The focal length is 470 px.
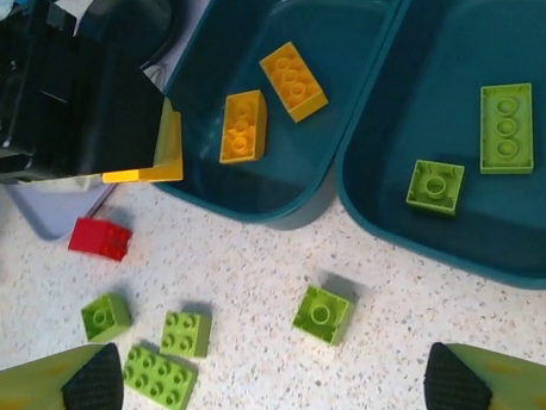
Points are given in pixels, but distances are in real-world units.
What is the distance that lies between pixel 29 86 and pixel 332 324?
238mm

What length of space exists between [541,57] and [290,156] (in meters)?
0.20

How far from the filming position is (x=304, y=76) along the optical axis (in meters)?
0.39

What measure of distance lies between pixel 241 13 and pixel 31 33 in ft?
0.94

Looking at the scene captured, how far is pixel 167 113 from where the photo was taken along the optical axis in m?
0.23

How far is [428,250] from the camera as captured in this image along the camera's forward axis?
0.26 metres

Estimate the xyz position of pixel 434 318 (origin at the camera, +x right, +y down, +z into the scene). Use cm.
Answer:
(10.7, 7.5, 31.1)

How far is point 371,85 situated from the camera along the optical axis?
1.016ft

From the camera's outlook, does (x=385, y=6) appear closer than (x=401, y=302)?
No

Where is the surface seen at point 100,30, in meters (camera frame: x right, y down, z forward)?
(-0.200, -0.202, 0.530)

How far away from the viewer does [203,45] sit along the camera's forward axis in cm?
39.9

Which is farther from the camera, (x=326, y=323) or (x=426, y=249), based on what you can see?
(x=326, y=323)

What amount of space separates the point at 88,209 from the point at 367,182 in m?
0.28

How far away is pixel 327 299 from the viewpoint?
32.8cm

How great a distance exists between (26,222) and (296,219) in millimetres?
328

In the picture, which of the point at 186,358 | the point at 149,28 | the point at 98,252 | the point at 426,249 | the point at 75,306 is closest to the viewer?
the point at 426,249

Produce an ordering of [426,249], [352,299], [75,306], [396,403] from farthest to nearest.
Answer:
[75,306] → [352,299] → [396,403] → [426,249]

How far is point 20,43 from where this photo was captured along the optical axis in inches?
6.61

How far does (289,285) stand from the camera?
1.175ft

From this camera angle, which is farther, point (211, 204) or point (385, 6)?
point (385, 6)

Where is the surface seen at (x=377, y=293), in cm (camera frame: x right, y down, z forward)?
(7.3, 6.2, 33.0)

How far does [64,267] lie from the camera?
454 mm

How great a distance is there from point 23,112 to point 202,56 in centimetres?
26.3
